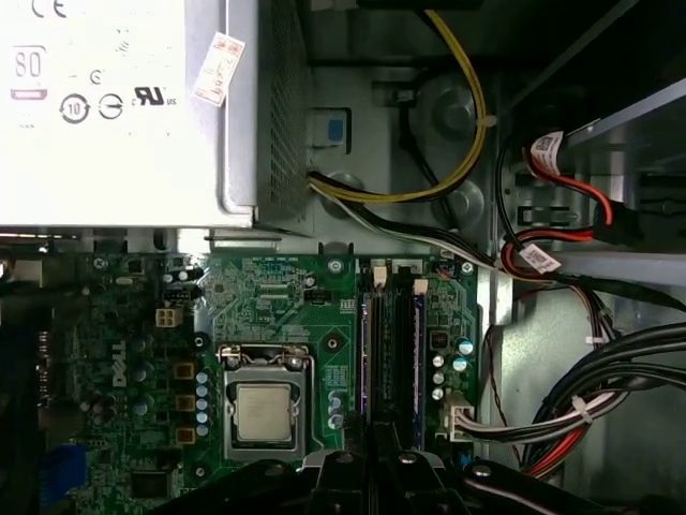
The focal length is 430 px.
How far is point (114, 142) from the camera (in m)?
0.094
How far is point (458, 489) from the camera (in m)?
0.098
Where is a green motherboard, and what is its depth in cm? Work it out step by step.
Pixel: (204, 365)
Opposite edges: (54, 384), (476, 384)
Apparent span = 476 - 54 = 422 px
Actual span ≈ 23.8 cm
Distance from the camera = focal length · actual span / apparent span = 430 · 23.8 / 422 = 24.3 cm
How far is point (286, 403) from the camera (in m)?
0.233
